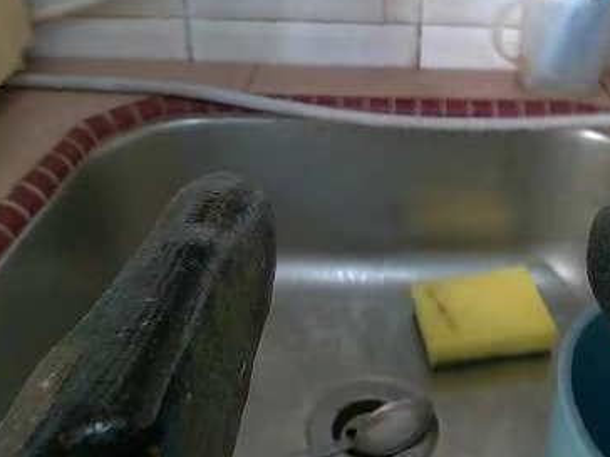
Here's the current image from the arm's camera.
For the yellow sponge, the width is 98 millimeters.
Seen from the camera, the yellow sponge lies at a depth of 494 millimeters.
